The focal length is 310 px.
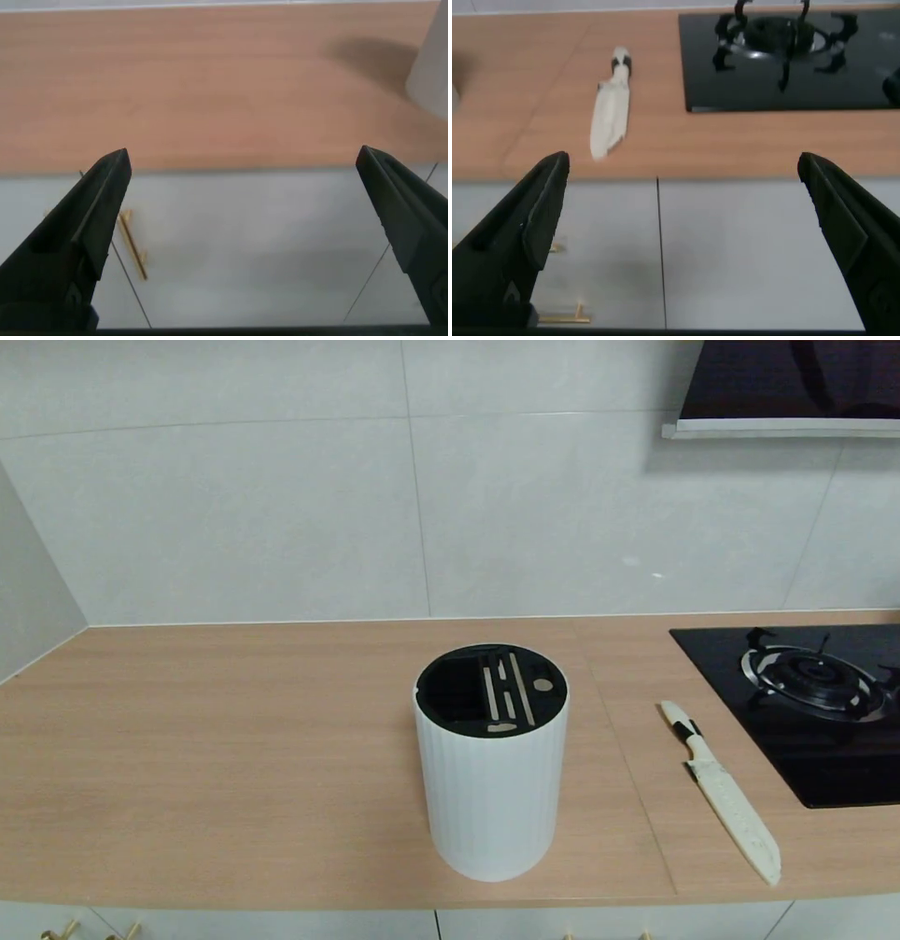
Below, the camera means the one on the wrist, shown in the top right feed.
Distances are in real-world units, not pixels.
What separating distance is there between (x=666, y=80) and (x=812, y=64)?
21.8 cm

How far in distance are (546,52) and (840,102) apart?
0.441 metres

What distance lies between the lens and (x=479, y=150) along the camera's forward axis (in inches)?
12.78

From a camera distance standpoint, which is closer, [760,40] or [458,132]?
[458,132]

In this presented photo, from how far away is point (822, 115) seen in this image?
0.366 metres

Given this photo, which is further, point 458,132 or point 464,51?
point 464,51

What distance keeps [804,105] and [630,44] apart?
0.298m

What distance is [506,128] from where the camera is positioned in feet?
1.137

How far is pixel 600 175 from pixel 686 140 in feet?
0.321

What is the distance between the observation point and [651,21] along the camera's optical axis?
1.955ft

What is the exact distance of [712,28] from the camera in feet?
1.788

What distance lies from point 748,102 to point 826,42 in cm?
24.4

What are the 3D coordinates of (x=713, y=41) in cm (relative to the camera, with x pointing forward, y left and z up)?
(50.2, -6.2, 20.8)

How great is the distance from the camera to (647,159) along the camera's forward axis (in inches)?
12.19

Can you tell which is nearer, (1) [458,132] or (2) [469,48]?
(1) [458,132]

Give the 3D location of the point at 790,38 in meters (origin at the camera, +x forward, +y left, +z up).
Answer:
(0.502, -0.186, 0.212)

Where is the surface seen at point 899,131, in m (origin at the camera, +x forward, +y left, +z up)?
(0.347, -0.248, 0.041)

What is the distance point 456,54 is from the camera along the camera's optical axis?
0.494 m

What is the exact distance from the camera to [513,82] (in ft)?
1.367

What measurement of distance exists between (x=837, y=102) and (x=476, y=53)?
55.2cm

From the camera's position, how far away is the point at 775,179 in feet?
1.103
